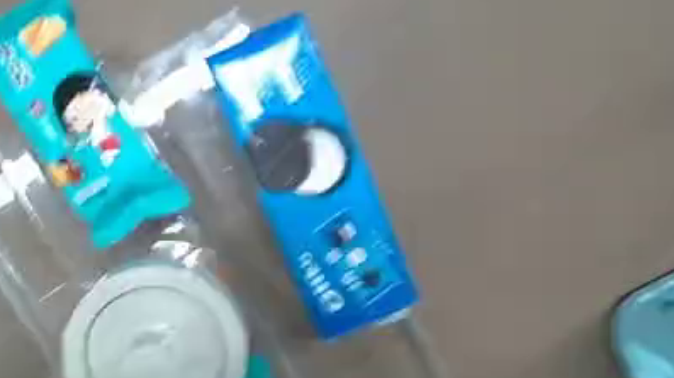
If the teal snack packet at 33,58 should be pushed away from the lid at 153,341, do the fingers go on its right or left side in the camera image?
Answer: Right.
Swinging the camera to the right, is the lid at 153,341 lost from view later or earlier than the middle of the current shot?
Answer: Earlier.
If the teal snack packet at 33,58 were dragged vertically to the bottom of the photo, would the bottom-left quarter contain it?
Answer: Yes.
